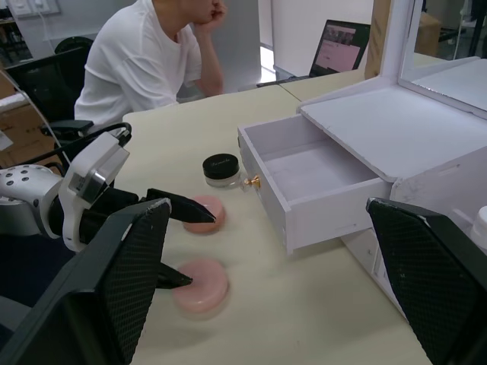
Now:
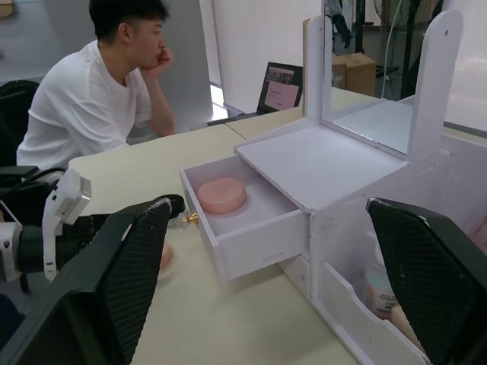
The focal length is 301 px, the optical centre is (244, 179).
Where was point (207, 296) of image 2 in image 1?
[261, 261]
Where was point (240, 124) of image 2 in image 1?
[294, 85]
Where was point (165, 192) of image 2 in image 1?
[217, 152]
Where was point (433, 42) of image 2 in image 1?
out of view
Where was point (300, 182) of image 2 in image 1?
[379, 148]
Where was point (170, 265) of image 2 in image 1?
[223, 226]
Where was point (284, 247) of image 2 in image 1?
[355, 218]
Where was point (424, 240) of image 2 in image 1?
on the gripper
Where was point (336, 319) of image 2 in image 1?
hidden
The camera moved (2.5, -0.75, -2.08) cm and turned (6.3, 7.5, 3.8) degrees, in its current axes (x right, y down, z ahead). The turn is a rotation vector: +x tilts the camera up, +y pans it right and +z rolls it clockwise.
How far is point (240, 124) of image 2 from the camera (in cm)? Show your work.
Match in image 1: (294, 85)
Lens distortion: small
With the camera's turn undone = (294, 85) rotated by (-6.3, -7.5, -3.8) degrees = (248, 119)
Parallax in x = 248 − 240 = 8 px, too small to triangulate
Depth by eye ≈ 80.2 cm
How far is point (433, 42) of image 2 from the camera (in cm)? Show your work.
Match in image 1: out of view, so can't triangulate
Depth by eye ≈ 23.1 cm
